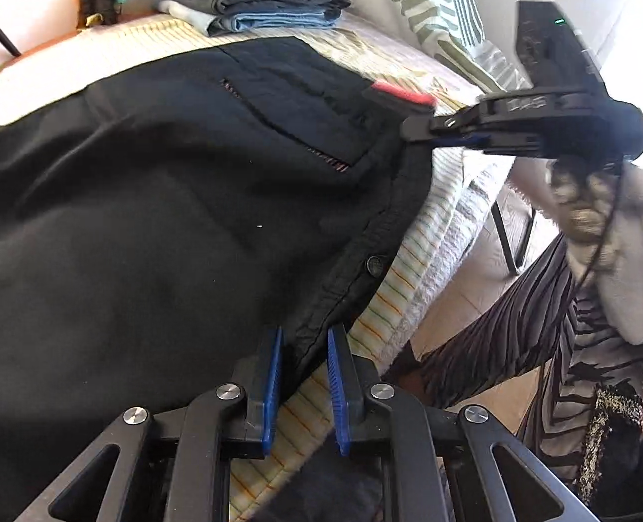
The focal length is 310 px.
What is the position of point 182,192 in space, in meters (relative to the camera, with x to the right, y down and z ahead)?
(-0.063, -0.031, 0.128)

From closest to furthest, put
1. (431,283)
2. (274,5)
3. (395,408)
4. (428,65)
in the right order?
1. (395,408)
2. (431,283)
3. (274,5)
4. (428,65)

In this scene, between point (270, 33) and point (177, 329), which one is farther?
point (270, 33)

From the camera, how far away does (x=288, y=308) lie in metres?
0.113

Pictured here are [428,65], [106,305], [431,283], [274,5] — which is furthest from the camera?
[428,65]

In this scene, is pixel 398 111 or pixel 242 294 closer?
pixel 242 294

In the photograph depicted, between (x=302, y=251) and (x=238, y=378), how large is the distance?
0.202 ft

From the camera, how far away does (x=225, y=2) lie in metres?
0.231

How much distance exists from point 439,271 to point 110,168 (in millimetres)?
184

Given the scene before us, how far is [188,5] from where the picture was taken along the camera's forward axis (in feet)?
0.839

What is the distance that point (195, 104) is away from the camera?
14.5 centimetres

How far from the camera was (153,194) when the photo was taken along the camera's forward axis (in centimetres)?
12.3

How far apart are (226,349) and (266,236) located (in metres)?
0.049

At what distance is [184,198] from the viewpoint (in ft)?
0.416

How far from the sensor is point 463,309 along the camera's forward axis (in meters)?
0.657

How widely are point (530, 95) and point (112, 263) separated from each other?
0.625ft

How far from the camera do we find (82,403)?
0.071 m

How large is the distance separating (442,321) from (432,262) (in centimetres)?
51.4

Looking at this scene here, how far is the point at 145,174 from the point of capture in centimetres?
12.7

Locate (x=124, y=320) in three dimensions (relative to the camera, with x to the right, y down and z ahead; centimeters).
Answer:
(-7.0, 2.2, 9.2)

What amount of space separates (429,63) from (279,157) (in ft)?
1.507

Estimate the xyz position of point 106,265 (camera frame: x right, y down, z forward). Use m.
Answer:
(-0.085, 0.002, 0.100)

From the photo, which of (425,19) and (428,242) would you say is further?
(425,19)
